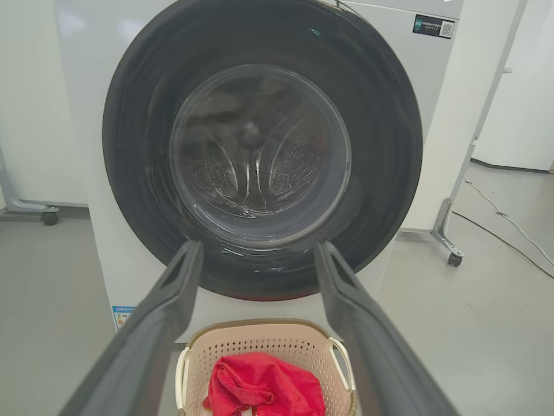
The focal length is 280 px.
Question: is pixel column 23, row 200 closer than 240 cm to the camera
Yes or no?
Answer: Yes.

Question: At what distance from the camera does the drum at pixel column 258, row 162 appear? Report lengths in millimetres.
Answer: It's roughly 512 mm from the lens.

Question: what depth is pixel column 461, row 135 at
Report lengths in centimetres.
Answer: Close to 108.7 cm.

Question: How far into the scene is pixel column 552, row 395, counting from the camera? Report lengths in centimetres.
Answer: About 62.7 cm from the camera.

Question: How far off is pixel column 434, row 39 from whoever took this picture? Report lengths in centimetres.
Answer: Approximately 42.4 cm.

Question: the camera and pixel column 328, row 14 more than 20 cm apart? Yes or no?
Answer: Yes.

